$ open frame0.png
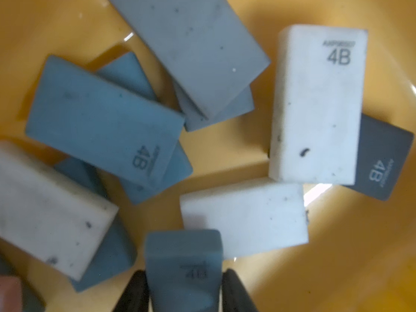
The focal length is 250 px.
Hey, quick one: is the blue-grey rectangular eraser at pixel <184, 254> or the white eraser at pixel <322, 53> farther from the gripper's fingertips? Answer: The white eraser
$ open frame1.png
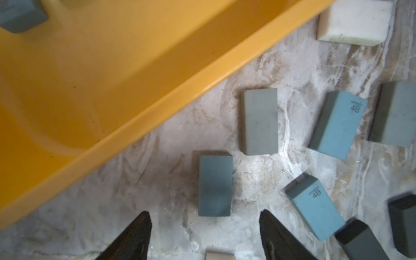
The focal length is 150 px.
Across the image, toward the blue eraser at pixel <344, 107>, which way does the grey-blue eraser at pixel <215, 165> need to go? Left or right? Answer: Right
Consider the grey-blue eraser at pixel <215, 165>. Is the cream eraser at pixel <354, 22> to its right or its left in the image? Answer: Right
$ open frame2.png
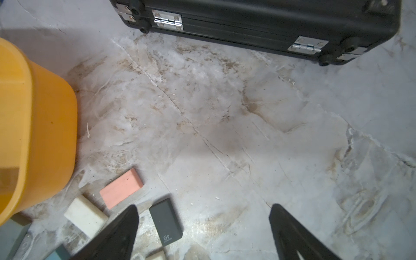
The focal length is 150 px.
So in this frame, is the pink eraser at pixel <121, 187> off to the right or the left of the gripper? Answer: Left
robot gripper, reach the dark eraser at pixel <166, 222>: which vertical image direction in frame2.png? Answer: Down
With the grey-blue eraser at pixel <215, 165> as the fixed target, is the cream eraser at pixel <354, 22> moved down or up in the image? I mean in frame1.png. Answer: Down
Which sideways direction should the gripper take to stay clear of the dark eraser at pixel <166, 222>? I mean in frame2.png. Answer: Right
